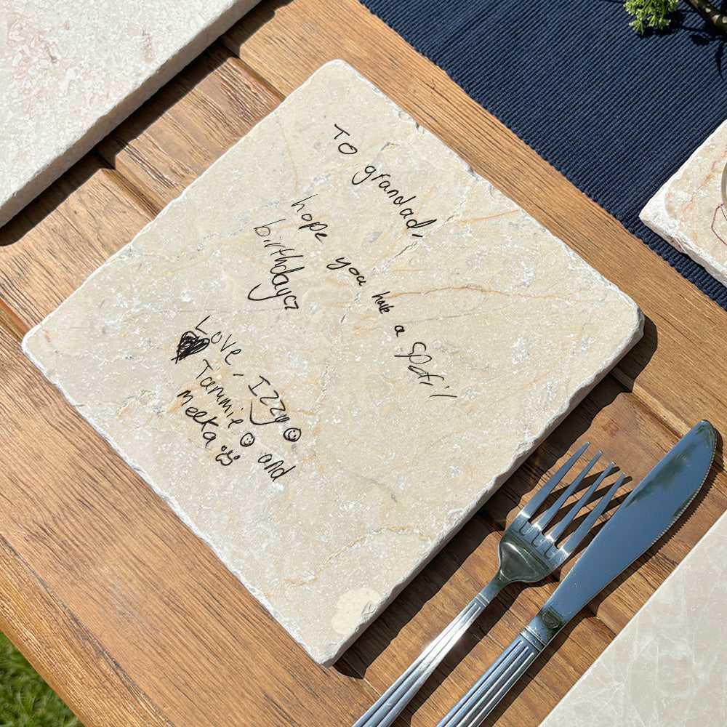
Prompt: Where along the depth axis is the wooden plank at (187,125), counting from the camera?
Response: 53.3 centimetres

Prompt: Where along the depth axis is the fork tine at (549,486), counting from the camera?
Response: 47.1 centimetres

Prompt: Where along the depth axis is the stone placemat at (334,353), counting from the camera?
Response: 48.3 centimetres

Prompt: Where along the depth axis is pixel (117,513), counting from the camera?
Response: 48.2 centimetres

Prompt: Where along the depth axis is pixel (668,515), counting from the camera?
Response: 46.8 centimetres

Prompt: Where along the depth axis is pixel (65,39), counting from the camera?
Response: 53.0 centimetres

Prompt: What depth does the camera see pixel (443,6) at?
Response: 54.9 centimetres

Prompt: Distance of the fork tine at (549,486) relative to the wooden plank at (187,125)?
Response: 24.8 centimetres

